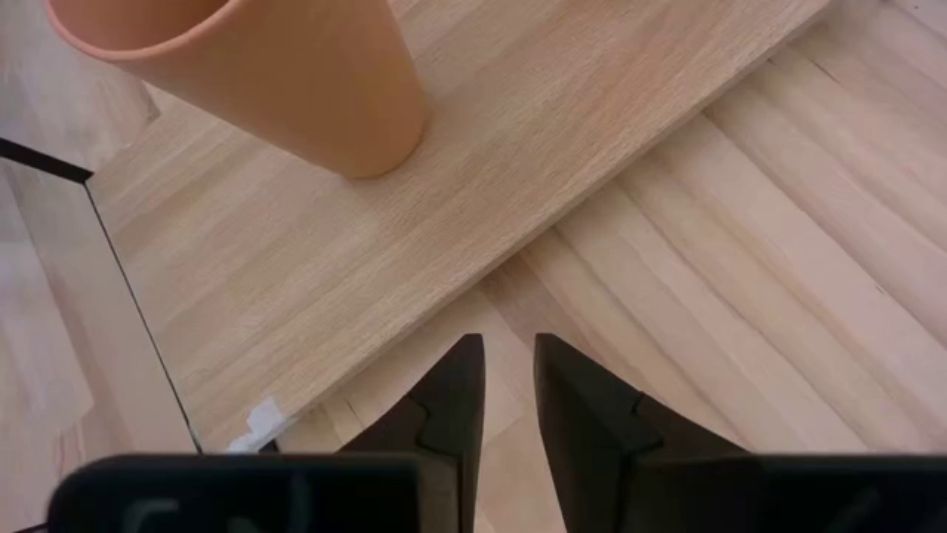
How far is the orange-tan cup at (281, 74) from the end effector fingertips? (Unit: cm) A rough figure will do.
The orange-tan cup at (281, 74) is 10 cm away.
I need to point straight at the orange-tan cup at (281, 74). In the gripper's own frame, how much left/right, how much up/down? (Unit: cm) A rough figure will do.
Move 7 cm to the left and 6 cm up.
